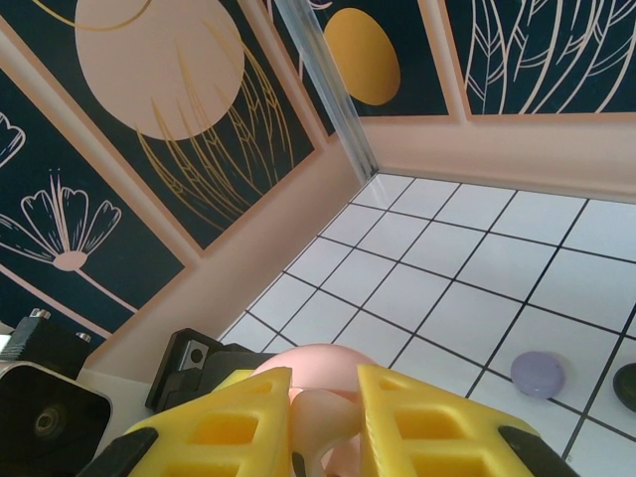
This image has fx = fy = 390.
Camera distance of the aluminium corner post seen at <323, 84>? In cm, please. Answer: about 78 cm
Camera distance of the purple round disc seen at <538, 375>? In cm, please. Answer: about 40 cm
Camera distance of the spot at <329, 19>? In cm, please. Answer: about 69 cm
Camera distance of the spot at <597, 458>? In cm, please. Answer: about 34 cm
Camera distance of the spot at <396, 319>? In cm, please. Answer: about 55 cm
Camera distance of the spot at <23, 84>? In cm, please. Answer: about 50 cm
